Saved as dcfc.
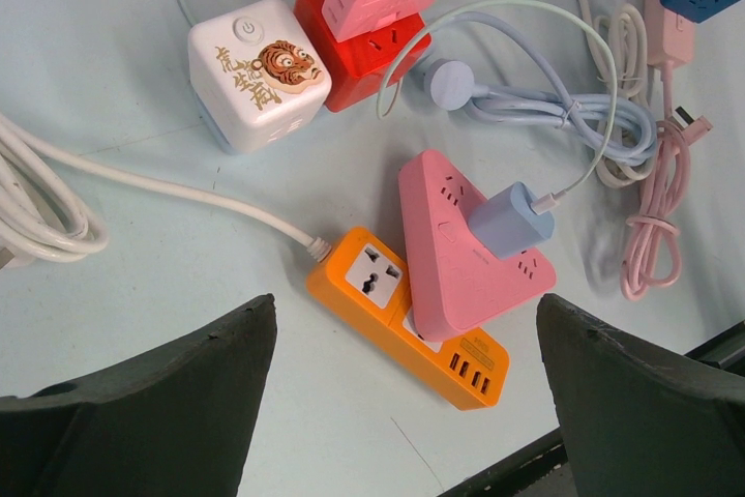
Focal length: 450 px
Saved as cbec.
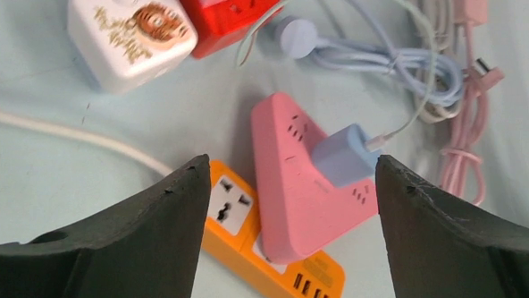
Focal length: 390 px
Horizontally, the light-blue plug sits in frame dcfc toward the right.
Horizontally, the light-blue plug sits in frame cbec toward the right.
